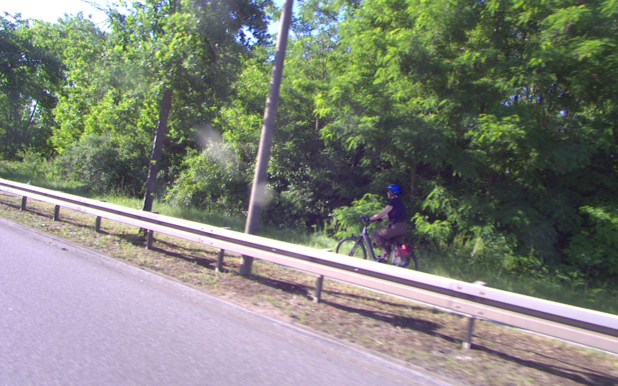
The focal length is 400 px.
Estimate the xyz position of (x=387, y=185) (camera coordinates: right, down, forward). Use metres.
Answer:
(2.42, -0.23, 12.42)

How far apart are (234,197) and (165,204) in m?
4.80

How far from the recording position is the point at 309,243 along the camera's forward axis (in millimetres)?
11177

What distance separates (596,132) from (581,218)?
2.32 m

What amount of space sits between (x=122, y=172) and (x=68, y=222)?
8.84 meters

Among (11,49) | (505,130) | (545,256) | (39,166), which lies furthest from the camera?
(39,166)

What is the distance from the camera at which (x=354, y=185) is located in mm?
13102

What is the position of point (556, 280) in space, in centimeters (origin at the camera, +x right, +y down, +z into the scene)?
(602, 205, 975)

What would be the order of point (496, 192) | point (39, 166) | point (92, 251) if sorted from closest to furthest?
point (92, 251) → point (496, 192) → point (39, 166)

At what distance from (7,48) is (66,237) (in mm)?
11290

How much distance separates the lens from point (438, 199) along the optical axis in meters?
11.3

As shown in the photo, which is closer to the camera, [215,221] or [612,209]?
[612,209]

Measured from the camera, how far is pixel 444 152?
9389mm

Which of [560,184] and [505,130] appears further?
[560,184]

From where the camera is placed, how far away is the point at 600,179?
11.2m

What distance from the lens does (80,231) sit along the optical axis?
8.91 m

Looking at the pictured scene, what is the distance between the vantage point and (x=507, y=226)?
11237 millimetres

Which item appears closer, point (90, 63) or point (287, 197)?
point (90, 63)

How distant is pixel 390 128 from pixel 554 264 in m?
5.52

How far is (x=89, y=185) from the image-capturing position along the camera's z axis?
19.5m

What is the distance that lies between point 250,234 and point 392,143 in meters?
6.10

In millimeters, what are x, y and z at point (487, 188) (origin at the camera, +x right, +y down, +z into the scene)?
(5474, -112, 12329)

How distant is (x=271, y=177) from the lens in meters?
14.6
